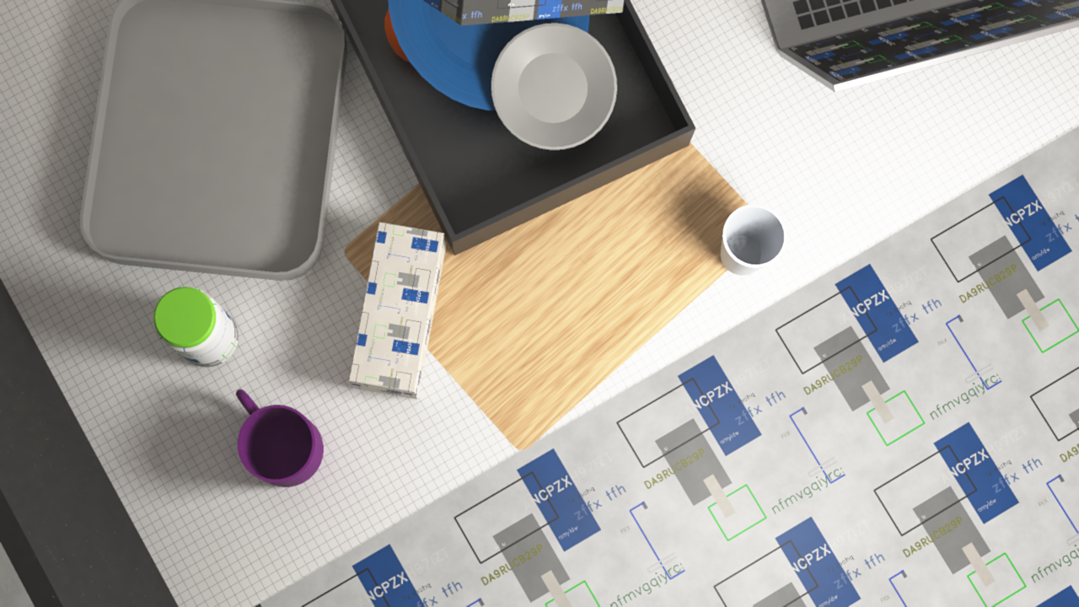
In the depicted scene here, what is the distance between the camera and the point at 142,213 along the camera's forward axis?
1905mm

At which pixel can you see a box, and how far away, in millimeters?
(398, 310), 1823 millimeters

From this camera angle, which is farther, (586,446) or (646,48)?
(586,446)

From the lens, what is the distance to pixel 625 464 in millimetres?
2493

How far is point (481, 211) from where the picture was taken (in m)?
1.914

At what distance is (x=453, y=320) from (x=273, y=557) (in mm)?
330

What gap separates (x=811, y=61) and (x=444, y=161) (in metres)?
0.430

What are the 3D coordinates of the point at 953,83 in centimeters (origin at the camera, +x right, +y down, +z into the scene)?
(48.5, -25.8, 195.6)

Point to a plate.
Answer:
(554, 86)

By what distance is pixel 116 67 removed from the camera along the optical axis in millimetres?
1934

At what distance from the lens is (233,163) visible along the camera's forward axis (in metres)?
1.918

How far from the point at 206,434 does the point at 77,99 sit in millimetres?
419

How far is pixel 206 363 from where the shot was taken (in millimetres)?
1849

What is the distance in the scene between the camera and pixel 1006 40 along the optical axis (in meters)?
1.771

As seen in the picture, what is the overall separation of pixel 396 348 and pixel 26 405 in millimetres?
391

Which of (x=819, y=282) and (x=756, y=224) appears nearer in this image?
(x=756, y=224)

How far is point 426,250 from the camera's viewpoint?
183.5cm

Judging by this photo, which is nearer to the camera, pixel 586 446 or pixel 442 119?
pixel 442 119

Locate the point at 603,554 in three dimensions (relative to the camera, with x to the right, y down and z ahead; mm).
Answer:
(94, 370, 2470)
